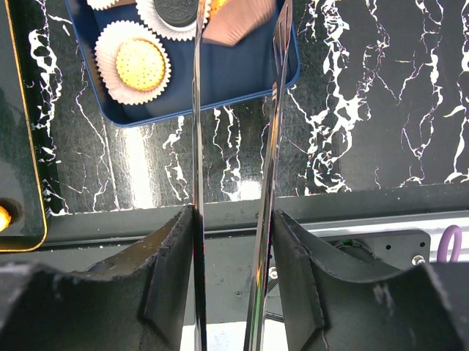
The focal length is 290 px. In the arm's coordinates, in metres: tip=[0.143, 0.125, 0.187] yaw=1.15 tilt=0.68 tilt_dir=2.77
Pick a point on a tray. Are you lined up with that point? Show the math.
Tray: at (237, 73)
Going straight down, the gripper lands at: (242, 165)
Gap right in the picture ≈ -0.005 m
Gap up in the picture ≈ 0.097 m
Picture right, in the arm's axes = (cos(yaw), sin(yaw)) = (cos(1.15), sin(1.15)) = (0.408, 0.913)
Picture up, in the arm's axes = (-sin(yaw), cos(yaw)) = (-0.913, 0.408)
Move = gap right × picture right + gap up × picture up = -0.005 × (0.408, 0.913) + 0.097 × (-0.913, 0.408) = (-0.091, 0.035) m
Target = tip + move = (0.143, 0.125) + (-0.091, 0.035) = (0.052, 0.160) m
Distance to move = √((-0.091)² + 0.035²) = 0.097 m
Lined up (within 0.02 m)? 0.097 ≥ 0.02, so no
